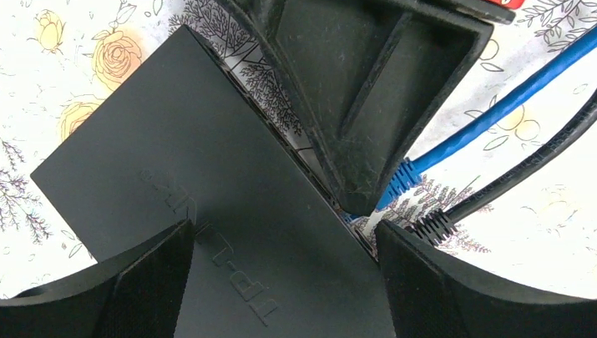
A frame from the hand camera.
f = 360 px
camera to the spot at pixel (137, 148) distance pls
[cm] about 15.0 cm
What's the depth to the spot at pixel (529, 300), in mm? about 64 mm
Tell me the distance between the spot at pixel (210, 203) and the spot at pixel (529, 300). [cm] about 11.5 cm
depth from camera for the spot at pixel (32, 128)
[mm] about 183 mm
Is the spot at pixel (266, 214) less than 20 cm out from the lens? yes
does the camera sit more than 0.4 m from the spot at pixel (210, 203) no
